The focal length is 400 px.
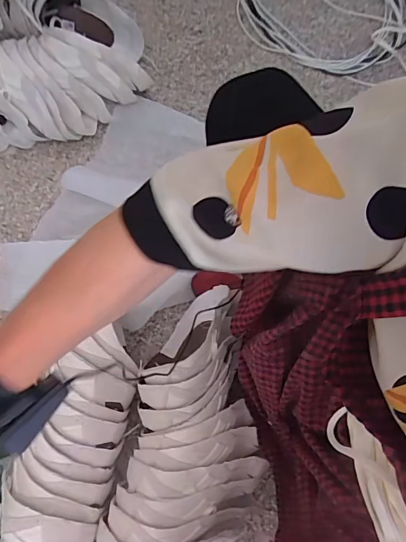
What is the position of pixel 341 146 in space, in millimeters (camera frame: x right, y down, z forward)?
(73, -63, 221)

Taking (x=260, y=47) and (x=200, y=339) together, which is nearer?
(x=200, y=339)

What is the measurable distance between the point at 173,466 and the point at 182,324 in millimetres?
259

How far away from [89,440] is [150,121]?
0.679 metres

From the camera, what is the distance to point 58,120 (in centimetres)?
86.7

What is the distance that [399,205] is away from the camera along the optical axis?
8.44 inches

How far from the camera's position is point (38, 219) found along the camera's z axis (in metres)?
0.838

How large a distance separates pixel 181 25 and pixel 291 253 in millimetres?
991

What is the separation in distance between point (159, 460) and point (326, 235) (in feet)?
1.466

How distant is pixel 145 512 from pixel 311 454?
255 millimetres

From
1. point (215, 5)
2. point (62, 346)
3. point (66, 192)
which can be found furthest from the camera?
point (215, 5)

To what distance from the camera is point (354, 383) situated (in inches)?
11.93

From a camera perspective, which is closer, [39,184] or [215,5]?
[39,184]

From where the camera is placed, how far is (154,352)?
737mm

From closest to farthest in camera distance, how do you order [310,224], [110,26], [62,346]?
[310,224] → [62,346] → [110,26]

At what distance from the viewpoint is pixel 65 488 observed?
525 millimetres

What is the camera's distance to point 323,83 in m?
1.006

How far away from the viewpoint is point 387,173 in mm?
211

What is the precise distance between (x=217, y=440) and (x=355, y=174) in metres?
0.462

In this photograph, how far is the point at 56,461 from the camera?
1.757 ft

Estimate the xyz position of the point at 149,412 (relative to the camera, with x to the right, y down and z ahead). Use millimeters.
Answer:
(-83, 222, 587)

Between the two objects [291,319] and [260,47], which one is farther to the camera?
[260,47]

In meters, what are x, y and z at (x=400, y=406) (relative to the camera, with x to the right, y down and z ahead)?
(0.132, 0.092, 0.255)
